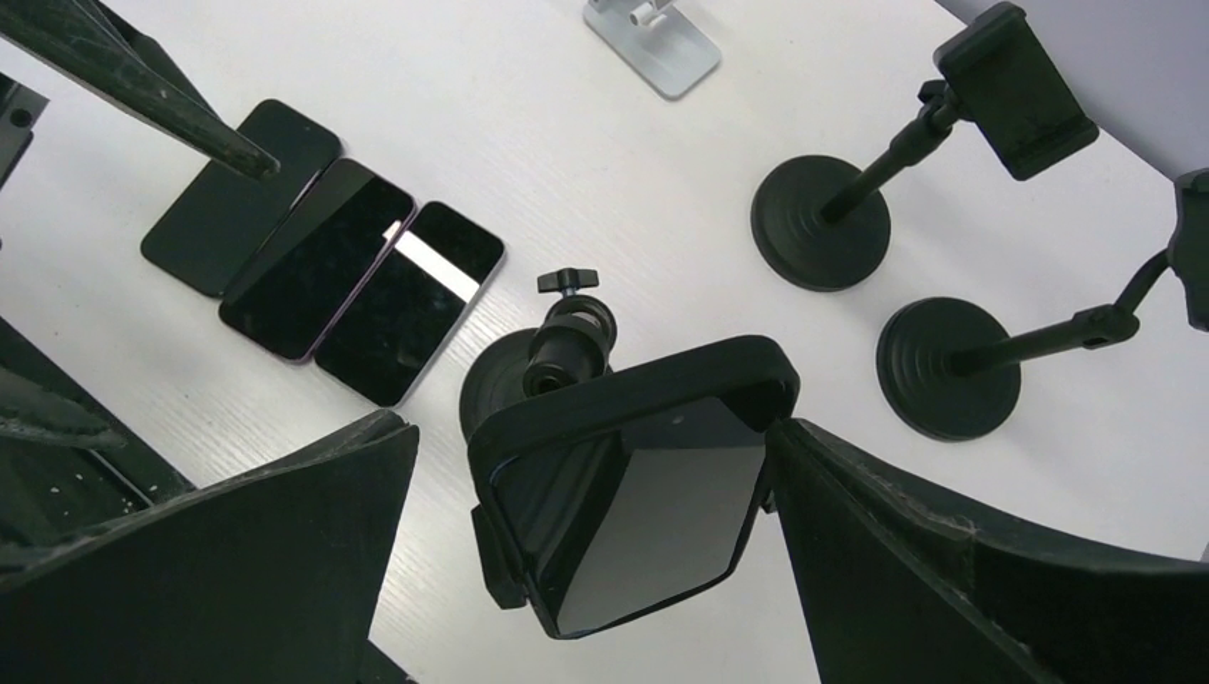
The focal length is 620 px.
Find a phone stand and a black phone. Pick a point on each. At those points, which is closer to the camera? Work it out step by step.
Phone stand: at (820, 214), depth ≈ 47.4 cm
Black phone: at (300, 281), depth ≈ 42.5 cm
Compare the depths: 42.5 < 47.4
Closer: black phone
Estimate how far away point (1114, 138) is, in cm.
55.9
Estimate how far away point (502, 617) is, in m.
0.402
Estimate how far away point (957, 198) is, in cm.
51.4
